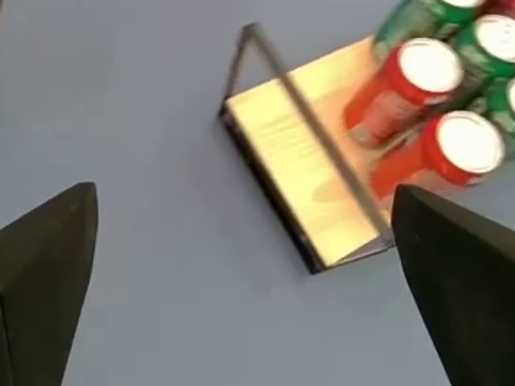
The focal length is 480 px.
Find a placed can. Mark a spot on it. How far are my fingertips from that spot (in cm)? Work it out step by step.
Where the fingertips would meet: pixel (252, 206), depth ≈ 10.9 cm
Placed can: pixel (452, 154), depth ≈ 37.6 cm
Forward = object depth - fingertip depth = 37.6 - 10.9 = 26.7 cm
Right of the fingertips ≈ 18.6 cm
Down from the fingertips ≈ 0.5 cm
Total distance = sqrt(forward^2 + right^2 + down^2) = sqrt(26.7^2 + 18.6^2 + 0.5^2) = 32.5 cm
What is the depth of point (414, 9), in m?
0.470
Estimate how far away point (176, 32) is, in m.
0.586
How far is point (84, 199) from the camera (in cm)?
9.3
